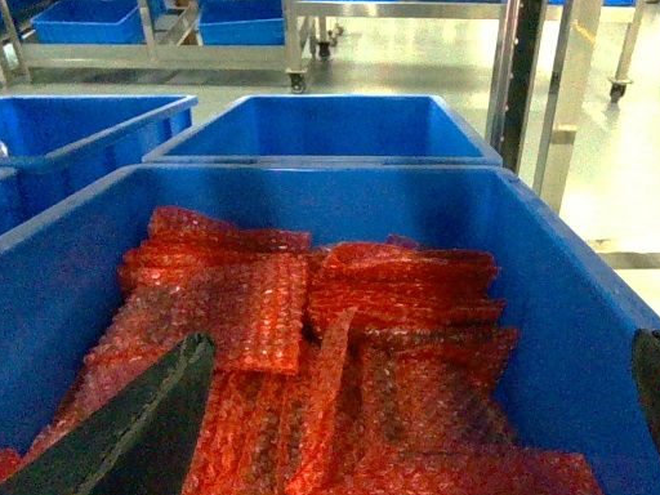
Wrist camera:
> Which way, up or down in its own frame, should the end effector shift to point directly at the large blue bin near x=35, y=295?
down
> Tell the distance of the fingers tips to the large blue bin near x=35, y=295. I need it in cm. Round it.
approx 30 cm
